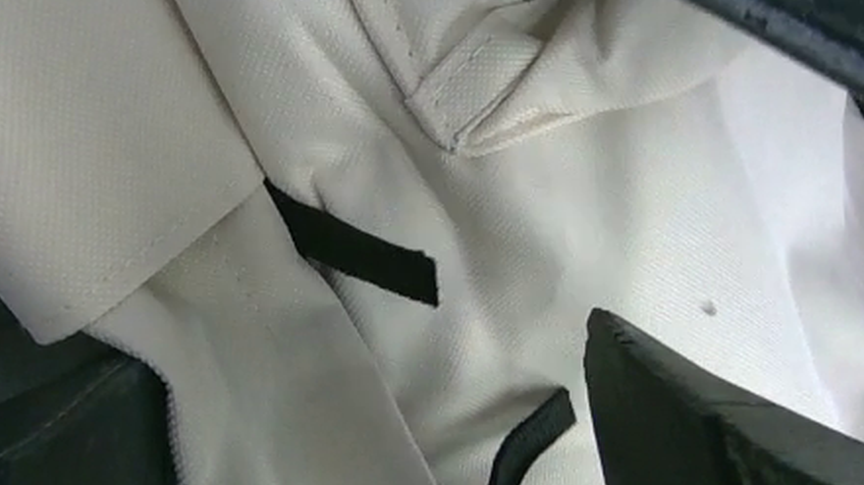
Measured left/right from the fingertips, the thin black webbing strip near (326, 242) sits one centimetre to the left.
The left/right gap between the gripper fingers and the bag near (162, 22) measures four centimetres to the left.
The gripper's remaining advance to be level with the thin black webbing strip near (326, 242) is one centimetre.
